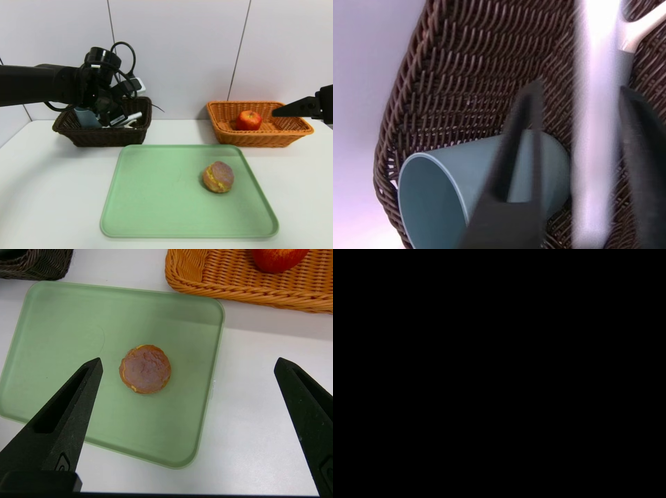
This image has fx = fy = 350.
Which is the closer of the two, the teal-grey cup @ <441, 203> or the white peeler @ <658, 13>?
white peeler

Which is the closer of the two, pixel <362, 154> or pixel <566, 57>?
pixel <566, 57>

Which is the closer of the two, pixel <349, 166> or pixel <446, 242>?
pixel <446, 242>

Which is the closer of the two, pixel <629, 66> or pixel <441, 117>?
pixel <629, 66>

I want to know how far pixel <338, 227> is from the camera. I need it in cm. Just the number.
38.1

